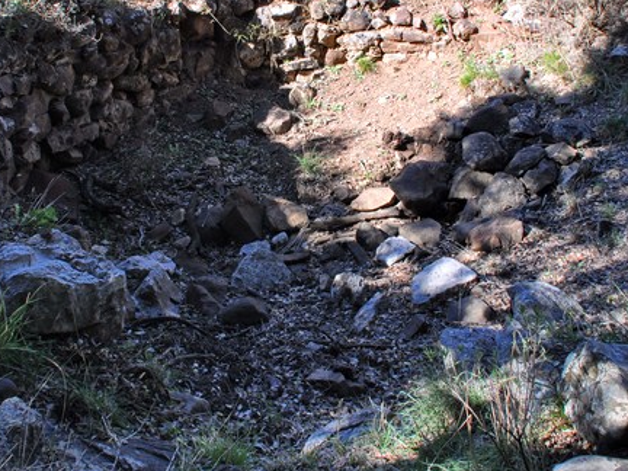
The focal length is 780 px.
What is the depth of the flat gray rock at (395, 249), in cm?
538.7
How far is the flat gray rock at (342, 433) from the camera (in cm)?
343.2
